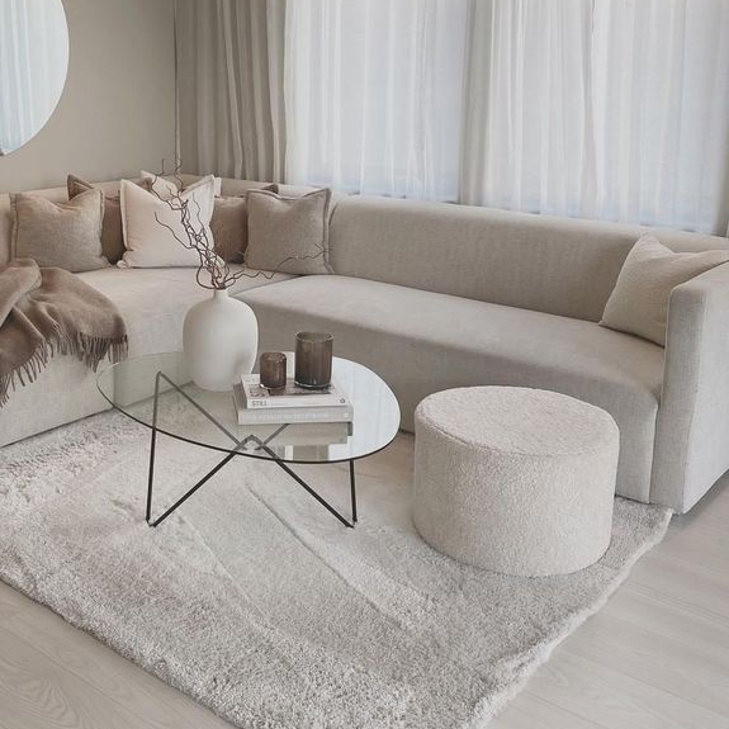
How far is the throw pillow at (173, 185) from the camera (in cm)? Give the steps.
Edges: (140, 182), (221, 188)
Real span ≈ 37.1 cm
Span in the image = √((221 - 140)² + (188 - 182)²) = 81 px
Focal length ≈ 990 px
Depth = focal length × real span / span in the image = 990 × 37.1 / 81 = 453.4 cm
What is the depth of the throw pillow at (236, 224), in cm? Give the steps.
Edges: (270, 184), (231, 263)
Real span ≈ 40.0 cm
Span in the image = √((270 - 231)² + (263 - 184)²) = 88 px
Depth = focal length × real span / span in the image = 990 × 40.0 / 88 = 450.0 cm
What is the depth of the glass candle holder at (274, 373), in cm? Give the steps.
Edges: (272, 351), (272, 390)
Real span ≈ 10.6 cm
Span in the image = 390 - 351 = 39 px
Depth = focal length × real span / span in the image = 990 × 10.6 / 39 = 269.1 cm
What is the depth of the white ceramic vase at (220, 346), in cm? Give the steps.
Edges: (221, 289), (221, 391)
Real span ≈ 28.9 cm
Span in the image = 391 - 289 = 102 px
Depth = focal length × real span / span in the image = 990 × 28.9 / 102 = 280.5 cm
